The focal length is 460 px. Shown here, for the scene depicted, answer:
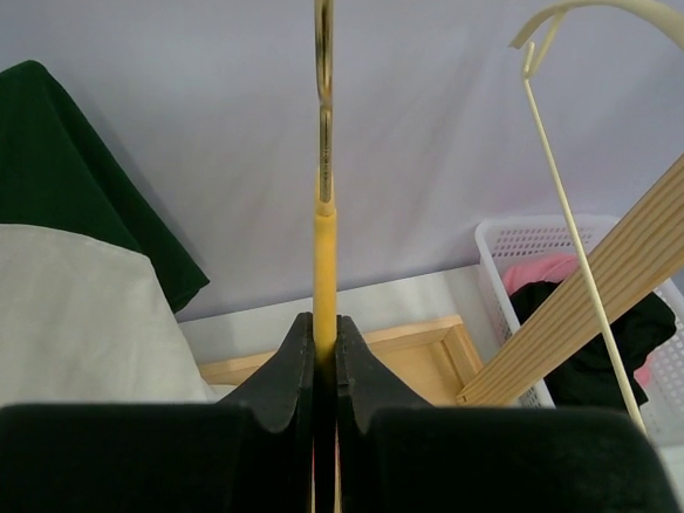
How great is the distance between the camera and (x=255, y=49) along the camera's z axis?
35.6 centimetres

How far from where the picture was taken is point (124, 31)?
0.32 metres

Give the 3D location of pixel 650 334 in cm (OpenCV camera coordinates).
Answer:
(39.2, 9.9, 57.6)

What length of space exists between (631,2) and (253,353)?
529mm

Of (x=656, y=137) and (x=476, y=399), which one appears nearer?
(x=476, y=399)

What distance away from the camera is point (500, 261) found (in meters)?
0.72

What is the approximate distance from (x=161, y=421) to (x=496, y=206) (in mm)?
660

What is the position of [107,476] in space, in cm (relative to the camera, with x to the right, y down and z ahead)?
(-1.6, 1.5, 3.0)

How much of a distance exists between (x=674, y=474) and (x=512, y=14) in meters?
0.59

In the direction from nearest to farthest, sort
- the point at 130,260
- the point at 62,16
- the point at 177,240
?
the point at 62,16 < the point at 130,260 < the point at 177,240

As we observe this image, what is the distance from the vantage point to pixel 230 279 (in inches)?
23.25

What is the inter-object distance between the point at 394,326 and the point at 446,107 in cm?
32.3

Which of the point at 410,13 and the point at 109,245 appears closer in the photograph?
the point at 109,245

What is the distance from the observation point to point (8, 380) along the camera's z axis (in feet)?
0.79

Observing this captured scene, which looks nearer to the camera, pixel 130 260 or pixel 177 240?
pixel 130 260

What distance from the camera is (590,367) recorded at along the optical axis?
54.1 centimetres

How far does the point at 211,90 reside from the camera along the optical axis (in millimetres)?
372

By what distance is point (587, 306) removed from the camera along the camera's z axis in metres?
0.36

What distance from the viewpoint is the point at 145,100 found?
361 millimetres

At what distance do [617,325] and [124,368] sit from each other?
55.1cm

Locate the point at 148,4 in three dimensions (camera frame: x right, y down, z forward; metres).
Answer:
(-0.130, -0.170, 0.307)

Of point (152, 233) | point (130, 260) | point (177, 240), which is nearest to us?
point (130, 260)

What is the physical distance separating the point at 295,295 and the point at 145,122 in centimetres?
35.3
